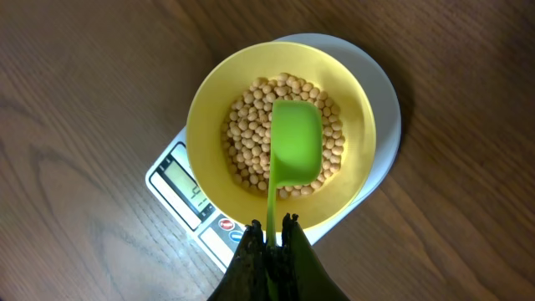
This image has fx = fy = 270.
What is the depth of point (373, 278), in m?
0.240
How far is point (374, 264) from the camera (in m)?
0.239
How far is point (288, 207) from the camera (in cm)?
19.7
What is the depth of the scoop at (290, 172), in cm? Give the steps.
Real size ~ 2.2 cm
Endpoints: (270, 172), (318, 174)
Size in pixels = sqrt((318 - 270)**2 + (174 - 172)**2) = 48 px
Distance = focal length * real size / size in pixels = 270 * 2.2 / 48 = 12.4 cm
